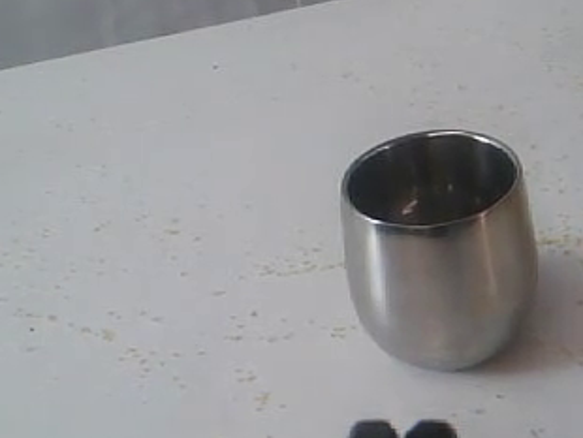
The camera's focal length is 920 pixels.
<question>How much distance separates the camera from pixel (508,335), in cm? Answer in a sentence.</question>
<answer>It's 33.5 centimetres away.</answer>
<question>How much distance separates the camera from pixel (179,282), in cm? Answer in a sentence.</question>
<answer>It's 43.4 centimetres away.</answer>
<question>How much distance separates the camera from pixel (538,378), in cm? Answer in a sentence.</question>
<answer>It's 33.6 centimetres away.</answer>
